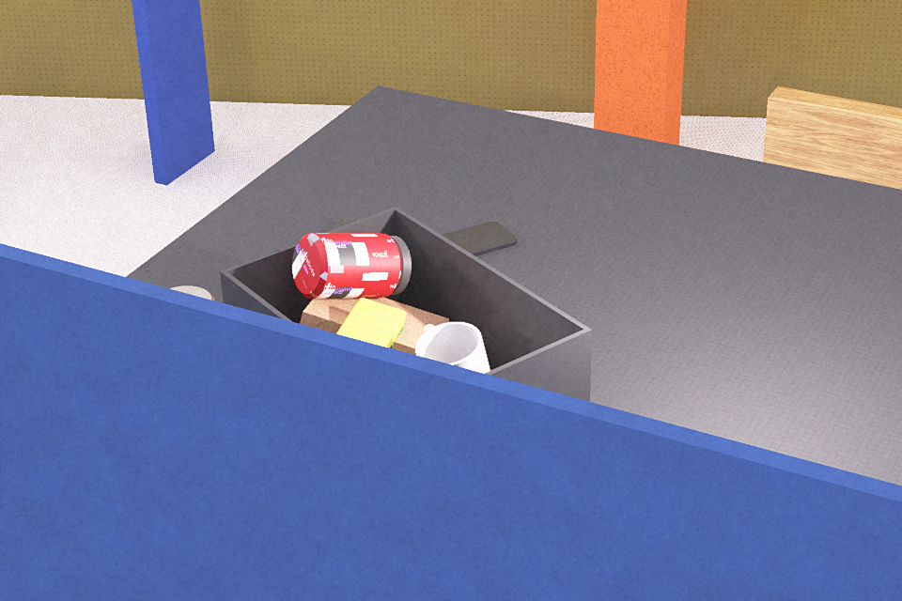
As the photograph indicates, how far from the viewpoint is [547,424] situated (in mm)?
1429

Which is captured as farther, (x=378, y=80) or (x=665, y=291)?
(x=378, y=80)

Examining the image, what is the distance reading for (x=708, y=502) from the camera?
138.8 centimetres

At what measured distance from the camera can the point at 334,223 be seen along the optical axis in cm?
250.2

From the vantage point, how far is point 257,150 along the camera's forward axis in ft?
14.735

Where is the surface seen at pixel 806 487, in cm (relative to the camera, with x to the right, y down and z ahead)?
(27.8, 14.7, 133.4)

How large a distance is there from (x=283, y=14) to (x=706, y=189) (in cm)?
228.1

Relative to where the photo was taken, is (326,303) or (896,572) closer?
(896,572)

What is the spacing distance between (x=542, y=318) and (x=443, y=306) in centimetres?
21.1

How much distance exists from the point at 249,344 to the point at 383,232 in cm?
64.7

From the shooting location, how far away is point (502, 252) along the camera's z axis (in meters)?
2.417

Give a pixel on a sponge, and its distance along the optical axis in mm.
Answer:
(374,323), 1989 mm

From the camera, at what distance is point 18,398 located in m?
1.749

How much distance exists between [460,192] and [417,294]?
0.413 m

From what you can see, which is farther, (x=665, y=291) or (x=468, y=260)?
(x=665, y=291)

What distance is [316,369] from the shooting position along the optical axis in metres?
1.526

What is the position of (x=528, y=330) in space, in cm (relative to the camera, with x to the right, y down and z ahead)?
(9.2, 3.5, 201.4)

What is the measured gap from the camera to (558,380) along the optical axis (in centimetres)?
192.1
